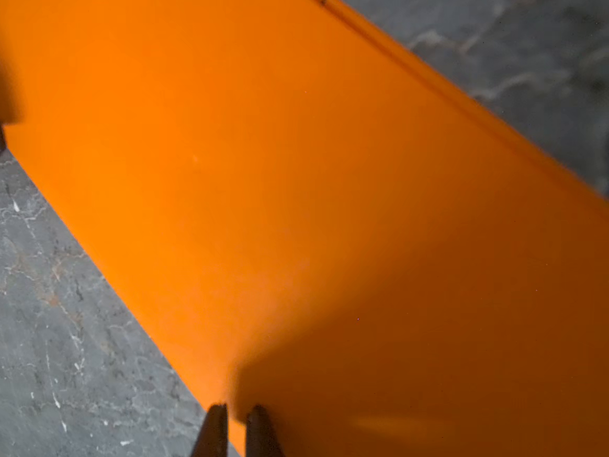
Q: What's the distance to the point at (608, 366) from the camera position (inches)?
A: 2.4 inches
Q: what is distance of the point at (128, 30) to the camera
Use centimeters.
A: 7.8 centimeters
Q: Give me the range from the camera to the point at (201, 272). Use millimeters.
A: 89 millimeters
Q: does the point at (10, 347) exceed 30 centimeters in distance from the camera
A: no
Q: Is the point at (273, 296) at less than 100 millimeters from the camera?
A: yes
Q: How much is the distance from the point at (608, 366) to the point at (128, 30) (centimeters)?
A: 10.8 centimeters
